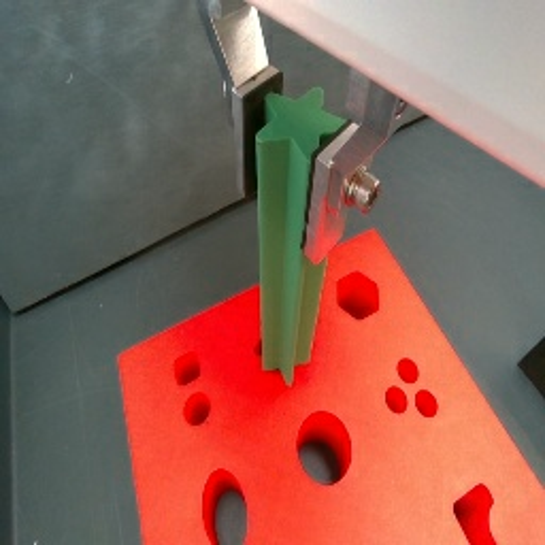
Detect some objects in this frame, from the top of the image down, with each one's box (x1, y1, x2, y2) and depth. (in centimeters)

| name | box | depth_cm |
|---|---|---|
| red board with holes | [119, 232, 545, 545] | 21.9 |
| black block | [519, 338, 545, 396] | 27.7 |

